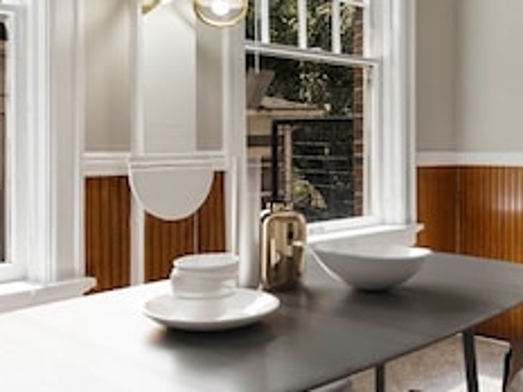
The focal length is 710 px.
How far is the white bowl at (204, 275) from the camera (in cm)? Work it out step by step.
Opposite edges: (169, 275), (238, 275)
Physical span ~ 15.3 cm
Apparent span = 238 - 169 = 69 px
Distance from the camera = focal length * physical span / apparent span = 710 * 15.3 / 69 = 157.4 cm
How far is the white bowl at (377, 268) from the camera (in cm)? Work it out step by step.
Opposite edges: (310, 251), (430, 253)
Physical span ~ 31.0 cm
Apparent span = sqrt((430 - 310)**2 + (253 - 251)**2) = 120 px
Distance from the camera = focal length * physical span / apparent span = 710 * 31.0 / 120 = 183.4 cm
